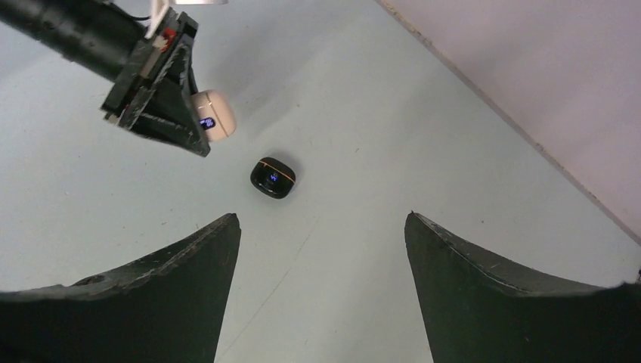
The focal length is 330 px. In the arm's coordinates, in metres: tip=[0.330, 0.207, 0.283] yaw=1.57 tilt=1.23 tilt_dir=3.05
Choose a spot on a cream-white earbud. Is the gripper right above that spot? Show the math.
Cream-white earbud: pixel (215, 111)
Spot straight below the gripper: (271, 267)
Offset right in the picture ≈ -0.072 m
Offset up in the picture ≈ 0.141 m
Picture right, in the arm's axes = (cos(yaw), sin(yaw)) = (cos(1.57), sin(1.57)) = (0.001, 1.000)
Picture up, in the arm's axes = (-sin(yaw), cos(yaw)) = (-1.000, 0.001)
Move = offset right × picture right + offset up × picture up = -0.072 × (0.001, 1.000) + 0.141 × (-1.000, 0.001) = (-0.141, -0.072) m
Target = tip + move = (0.330, 0.207) + (-0.141, -0.072) = (0.189, 0.135) m
Length of the move = √((-0.141)² + (-0.072)²) = 0.158 m
Lined up (within 0.02 m)? 0.158 ≥ 0.02, so no
